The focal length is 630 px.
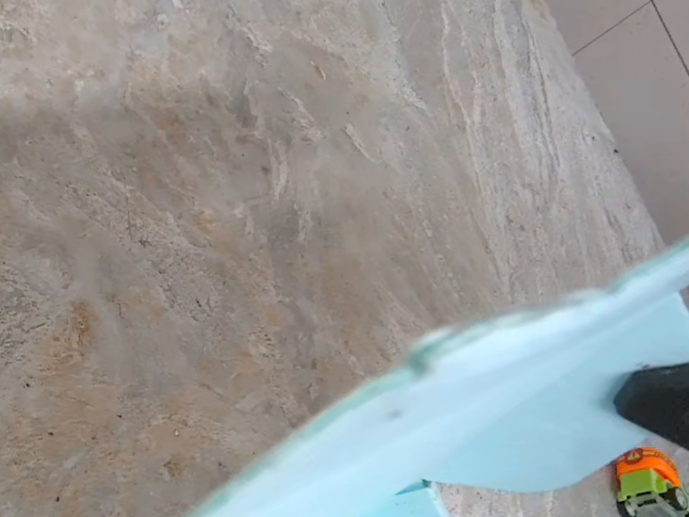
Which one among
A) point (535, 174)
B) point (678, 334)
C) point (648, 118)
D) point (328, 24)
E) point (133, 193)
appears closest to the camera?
point (678, 334)

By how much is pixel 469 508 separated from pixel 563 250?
0.228 m

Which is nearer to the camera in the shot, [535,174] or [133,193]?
[133,193]

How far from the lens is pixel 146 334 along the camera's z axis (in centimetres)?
24.1

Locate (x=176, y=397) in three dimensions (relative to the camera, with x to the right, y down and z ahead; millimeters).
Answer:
(-65, 51, 239)

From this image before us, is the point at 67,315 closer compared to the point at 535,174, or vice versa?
the point at 67,315

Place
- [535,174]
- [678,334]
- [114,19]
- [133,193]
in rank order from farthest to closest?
[535,174]
[114,19]
[133,193]
[678,334]

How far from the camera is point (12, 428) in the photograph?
18.6 cm

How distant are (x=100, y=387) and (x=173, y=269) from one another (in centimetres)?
6.3

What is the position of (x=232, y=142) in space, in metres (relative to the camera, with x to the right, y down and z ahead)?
(-0.057, -0.052, 0.320)

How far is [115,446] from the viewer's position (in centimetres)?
21.1

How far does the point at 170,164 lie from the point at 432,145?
0.209 m

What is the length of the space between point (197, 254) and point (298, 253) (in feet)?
0.205

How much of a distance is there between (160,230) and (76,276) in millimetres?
48

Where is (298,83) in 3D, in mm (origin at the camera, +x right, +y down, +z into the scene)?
(-29, -88, 376)

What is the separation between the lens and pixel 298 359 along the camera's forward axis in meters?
0.296

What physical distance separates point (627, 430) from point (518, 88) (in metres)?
0.383

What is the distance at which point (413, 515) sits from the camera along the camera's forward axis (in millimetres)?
259

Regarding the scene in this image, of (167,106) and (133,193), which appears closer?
(133,193)

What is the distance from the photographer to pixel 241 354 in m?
0.272

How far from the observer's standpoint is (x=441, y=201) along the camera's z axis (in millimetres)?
434

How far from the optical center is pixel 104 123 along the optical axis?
267 mm

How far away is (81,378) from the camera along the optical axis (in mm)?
212
